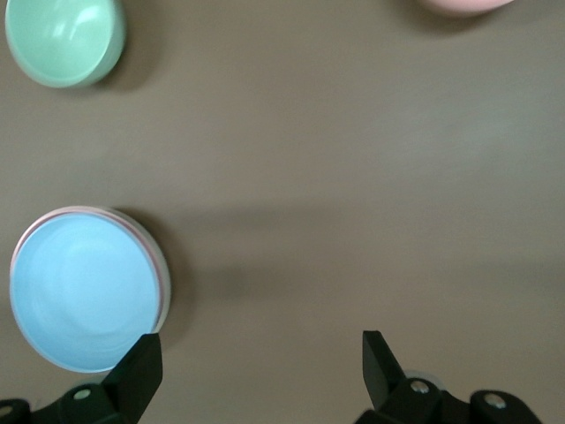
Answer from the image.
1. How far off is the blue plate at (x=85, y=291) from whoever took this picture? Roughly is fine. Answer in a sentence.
In camera coordinates, the blue plate at (x=85, y=291) has a depth of 43 centimeters.
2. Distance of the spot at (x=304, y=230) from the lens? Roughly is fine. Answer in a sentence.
From where the picture was taken, the spot at (x=304, y=230) is about 41 centimeters away.
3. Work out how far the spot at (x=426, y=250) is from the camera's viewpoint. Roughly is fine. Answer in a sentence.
The depth of the spot at (x=426, y=250) is 38 centimeters.
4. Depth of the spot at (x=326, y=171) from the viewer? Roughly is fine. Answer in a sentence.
The distance from the camera to the spot at (x=326, y=171) comes out to 39 centimeters.
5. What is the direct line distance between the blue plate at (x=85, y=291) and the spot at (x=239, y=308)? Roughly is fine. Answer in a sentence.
In the real scene, the blue plate at (x=85, y=291) and the spot at (x=239, y=308) are separated by 20 centimeters, point to point.
